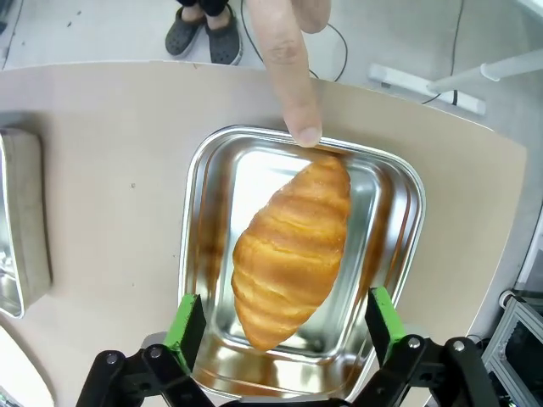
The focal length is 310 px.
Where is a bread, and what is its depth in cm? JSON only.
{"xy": [289, 250], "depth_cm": 16.0}
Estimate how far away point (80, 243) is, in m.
0.240
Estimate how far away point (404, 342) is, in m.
0.095
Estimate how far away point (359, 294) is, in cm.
21.6
